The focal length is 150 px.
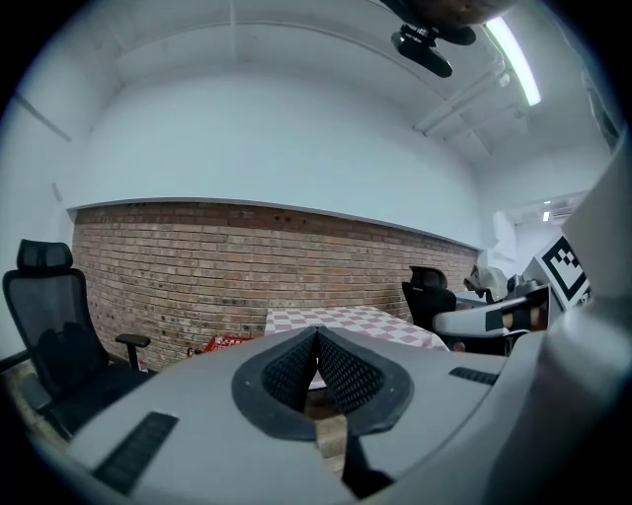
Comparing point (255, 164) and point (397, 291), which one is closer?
point (255, 164)

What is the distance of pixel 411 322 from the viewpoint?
1.293m

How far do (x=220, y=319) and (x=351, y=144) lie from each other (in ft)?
5.311

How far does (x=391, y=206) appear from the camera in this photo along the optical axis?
110.8 cm

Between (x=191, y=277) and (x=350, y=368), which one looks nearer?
(x=350, y=368)

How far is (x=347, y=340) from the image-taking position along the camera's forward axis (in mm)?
93

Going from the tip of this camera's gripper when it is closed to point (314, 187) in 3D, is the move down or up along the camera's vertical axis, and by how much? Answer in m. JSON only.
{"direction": "up", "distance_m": 0.488}

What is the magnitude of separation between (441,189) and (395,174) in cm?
81.6

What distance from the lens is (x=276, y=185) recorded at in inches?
33.86

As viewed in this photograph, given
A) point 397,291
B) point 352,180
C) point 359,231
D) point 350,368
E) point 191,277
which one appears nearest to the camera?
point 350,368

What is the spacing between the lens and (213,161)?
2.456 feet

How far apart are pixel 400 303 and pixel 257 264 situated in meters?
1.289

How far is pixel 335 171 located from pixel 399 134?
105.1 cm

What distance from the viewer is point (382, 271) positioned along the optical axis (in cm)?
120.9

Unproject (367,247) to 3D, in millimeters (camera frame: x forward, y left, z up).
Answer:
(1176, -431, 57)

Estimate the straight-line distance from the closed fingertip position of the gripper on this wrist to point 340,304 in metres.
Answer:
1.048

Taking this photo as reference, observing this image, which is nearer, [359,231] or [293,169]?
[293,169]

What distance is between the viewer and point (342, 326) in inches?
29.00

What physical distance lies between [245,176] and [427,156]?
77.01 inches

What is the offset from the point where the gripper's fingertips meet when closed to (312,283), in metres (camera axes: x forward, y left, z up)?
(0.926, 0.026, -0.156)

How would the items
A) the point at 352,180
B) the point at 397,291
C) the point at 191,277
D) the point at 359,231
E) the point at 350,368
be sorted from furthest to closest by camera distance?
the point at 397,291, the point at 359,231, the point at 352,180, the point at 191,277, the point at 350,368

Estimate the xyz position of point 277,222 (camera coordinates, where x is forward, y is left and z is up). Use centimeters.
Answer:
(98.6, 25.3, 21.6)

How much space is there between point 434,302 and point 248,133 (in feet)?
5.626

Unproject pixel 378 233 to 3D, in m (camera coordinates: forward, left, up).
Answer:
(1.211, -0.545, 0.178)

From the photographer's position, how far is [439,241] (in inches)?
58.26

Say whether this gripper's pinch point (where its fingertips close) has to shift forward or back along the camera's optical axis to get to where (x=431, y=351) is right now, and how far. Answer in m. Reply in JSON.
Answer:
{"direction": "back", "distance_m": 0.052}

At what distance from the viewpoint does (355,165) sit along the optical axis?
1025 millimetres
